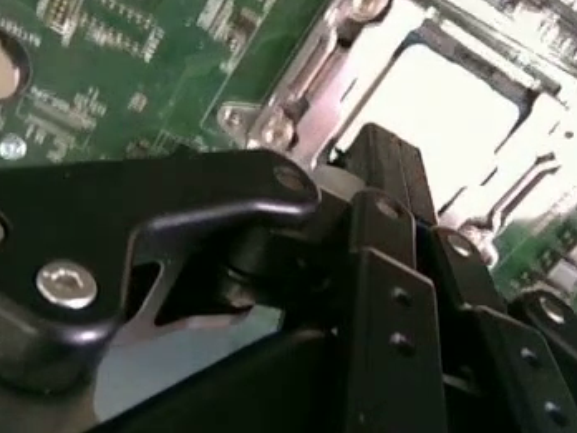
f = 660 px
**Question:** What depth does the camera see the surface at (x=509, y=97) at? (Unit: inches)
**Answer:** Depth: 7.0 in.

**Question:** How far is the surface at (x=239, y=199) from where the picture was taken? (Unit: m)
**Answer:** Roughly 0.102 m.

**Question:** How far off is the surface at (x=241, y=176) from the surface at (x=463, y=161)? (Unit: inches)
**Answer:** The distance is about 3.9 in.

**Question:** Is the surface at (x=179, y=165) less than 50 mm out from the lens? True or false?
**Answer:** false

